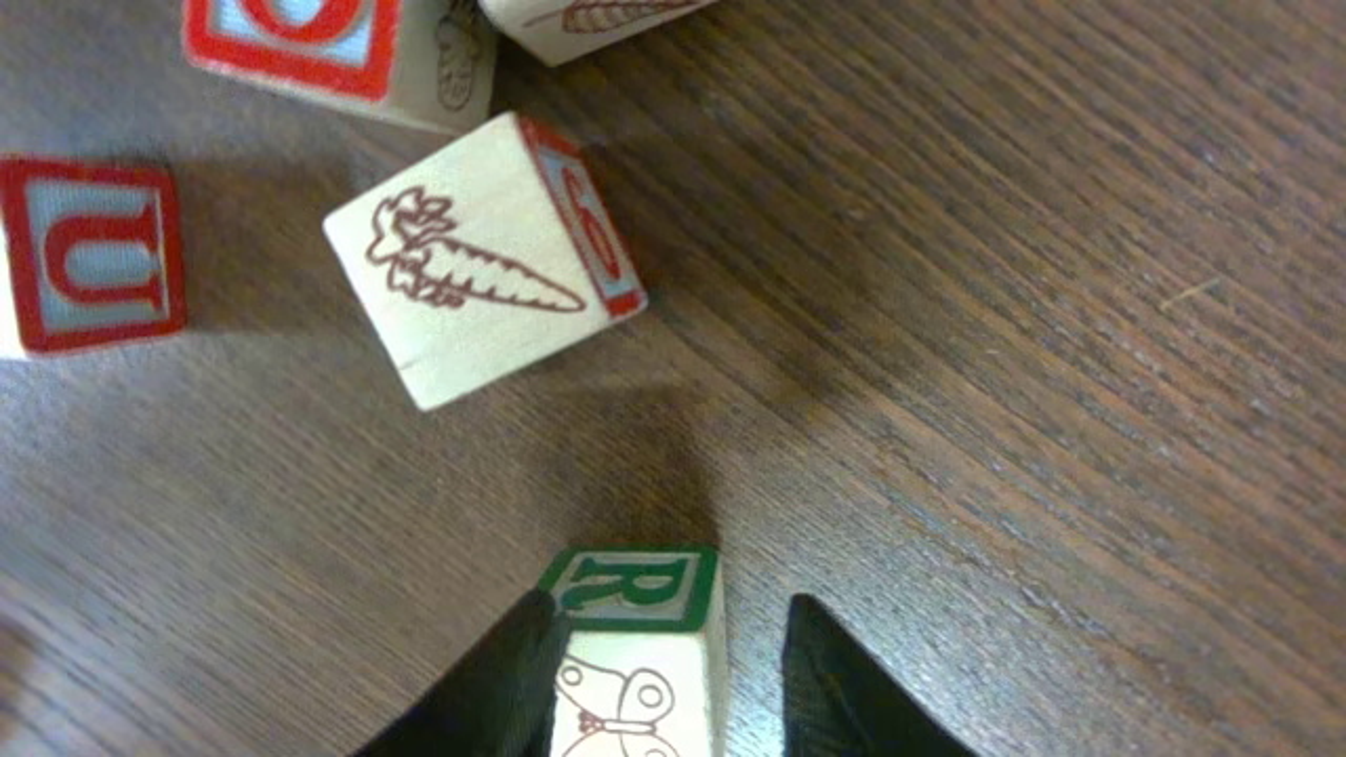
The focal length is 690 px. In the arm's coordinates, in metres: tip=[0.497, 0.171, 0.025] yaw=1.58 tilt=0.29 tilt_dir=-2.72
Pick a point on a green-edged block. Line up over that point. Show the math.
Green-edged block: at (623, 589)
Going straight down, the gripper lands at: (667, 619)
Error right in the picture ≈ -0.008 m
Error up in the picture ≈ -0.002 m
Picture right, in the arm's axes = (cos(yaw), sin(yaw)) = (cos(1.58), sin(1.58)) = (-0.009, 1.000)
Picture up, in the arm's axes = (-sin(yaw), cos(yaw)) = (-1.000, -0.009)
Move = error right · picture right + error up · picture up = -0.008 · (-0.009, 1.000) + (-0.002) · (-1.000, -0.009) = (0.002, -0.008) m
Goal = tip + move = (0.497, 0.171) + (0.002, -0.008) = (0.499, 0.163) m
Length of the move = √(0.002² + (-0.008)²) = 0.008 m
Lined up before moving (within 0.02 m)? 0.008 < 0.02, so yes
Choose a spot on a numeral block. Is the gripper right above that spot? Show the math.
Numeral block: at (478, 244)
Going straight down, the gripper lands at: (667, 619)
Error right in the picture ≈ -0.025 m
Error up in the picture ≈ 0.052 m
Picture right, in the arm's axes = (cos(yaw), sin(yaw)) = (cos(1.58), sin(1.58)) = (-0.009, 1.000)
Picture up, in the arm's axes = (-sin(yaw), cos(yaw)) = (-1.000, -0.009)
Move = error right · picture right + error up · picture up = -0.025 · (-0.009, 1.000) + 0.052 · (-1.000, -0.009) = (-0.052, -0.025) m
Goal = tip + move = (0.497, 0.171) + (-0.052, -0.025) = (0.445, 0.146) m
Length of the move = √((-0.052)² + (-0.025)²) = 0.058 m
Lined up (within 0.02 m)? 0.058 ≥ 0.02, so no
